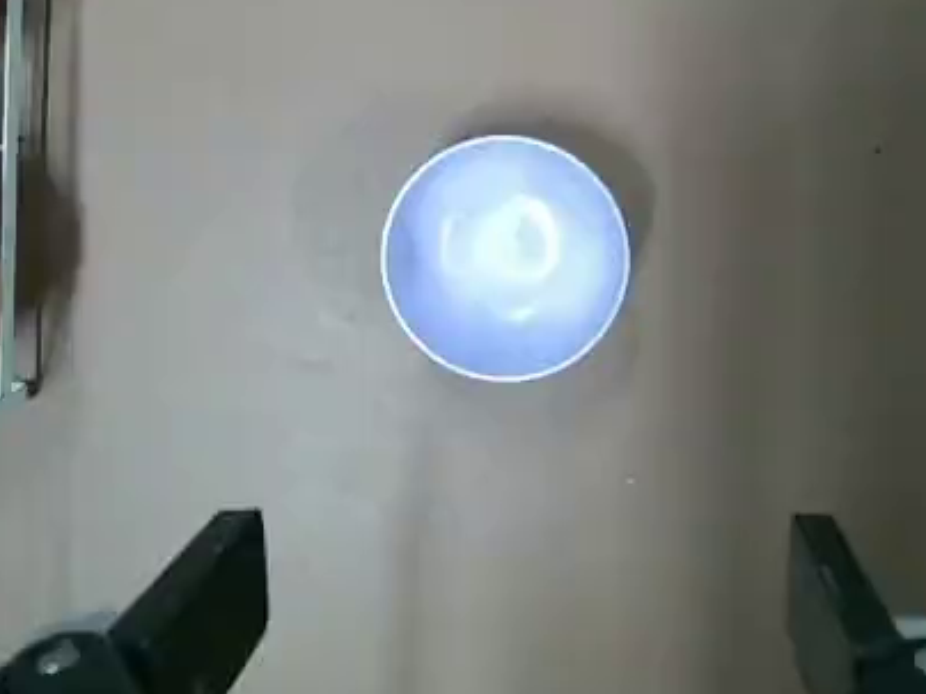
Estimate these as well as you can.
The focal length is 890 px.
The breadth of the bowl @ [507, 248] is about 5.5 in.
